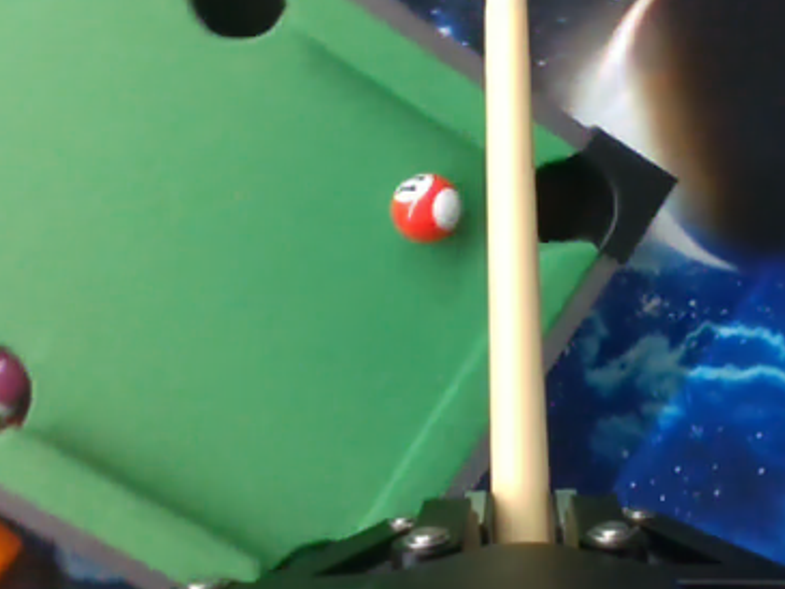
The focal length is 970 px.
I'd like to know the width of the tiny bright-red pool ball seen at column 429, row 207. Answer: 24 millimetres
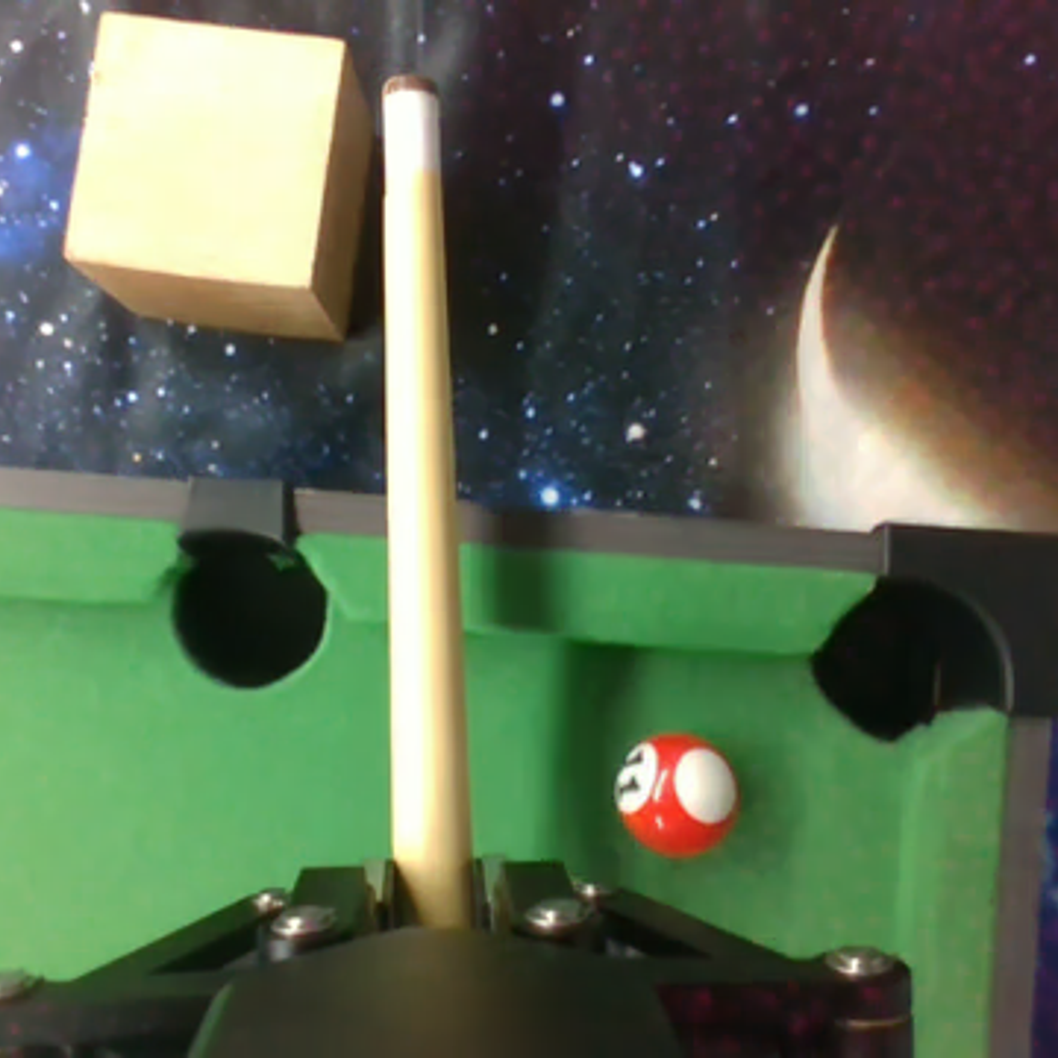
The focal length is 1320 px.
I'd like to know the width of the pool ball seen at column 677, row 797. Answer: 24 millimetres
